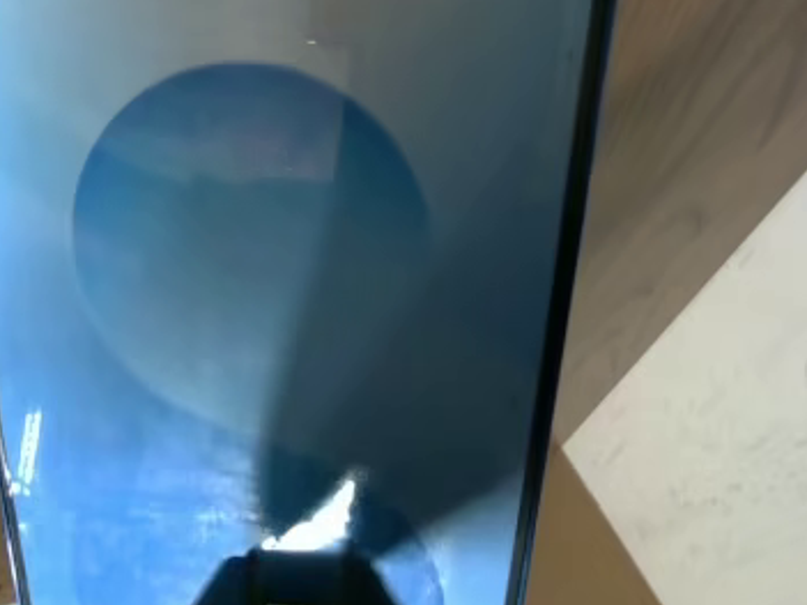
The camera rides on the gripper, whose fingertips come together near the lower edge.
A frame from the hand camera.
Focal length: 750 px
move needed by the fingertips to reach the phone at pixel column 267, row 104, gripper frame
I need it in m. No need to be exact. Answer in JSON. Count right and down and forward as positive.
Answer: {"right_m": 0.00, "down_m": -0.06, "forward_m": 0.02}
